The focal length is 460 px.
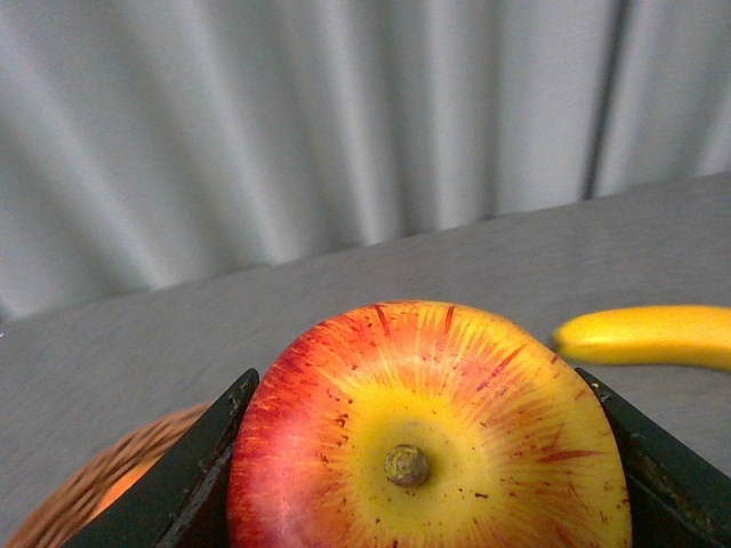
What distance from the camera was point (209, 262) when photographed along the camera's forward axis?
19.77 inches

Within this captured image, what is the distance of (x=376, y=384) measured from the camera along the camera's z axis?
73mm

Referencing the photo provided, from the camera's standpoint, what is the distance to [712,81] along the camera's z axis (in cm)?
44.2

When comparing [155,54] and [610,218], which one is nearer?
[155,54]

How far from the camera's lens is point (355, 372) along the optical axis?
2.93 inches

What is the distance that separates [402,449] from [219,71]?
36.9 centimetres

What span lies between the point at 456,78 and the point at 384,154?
3.62 inches

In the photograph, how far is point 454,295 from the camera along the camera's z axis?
42.3cm

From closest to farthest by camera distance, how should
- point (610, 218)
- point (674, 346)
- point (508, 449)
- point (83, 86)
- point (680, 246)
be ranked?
1. point (508, 449)
2. point (674, 346)
3. point (83, 86)
4. point (680, 246)
5. point (610, 218)

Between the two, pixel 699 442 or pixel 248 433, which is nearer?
pixel 248 433

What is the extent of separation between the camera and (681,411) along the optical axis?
303 millimetres

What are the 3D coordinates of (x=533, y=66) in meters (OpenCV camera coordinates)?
(0.152, -0.193, 0.407)

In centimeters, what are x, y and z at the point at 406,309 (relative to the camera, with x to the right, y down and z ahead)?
(0.7, 0.5, 8.2)

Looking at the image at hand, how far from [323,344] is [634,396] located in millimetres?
315

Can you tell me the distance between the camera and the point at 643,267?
16.08 inches

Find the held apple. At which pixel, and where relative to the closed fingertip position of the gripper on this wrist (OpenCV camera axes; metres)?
(428, 434), offset (0.000, 0.005, -0.031)

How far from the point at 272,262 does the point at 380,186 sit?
0.486 ft

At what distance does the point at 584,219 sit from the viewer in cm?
47.7
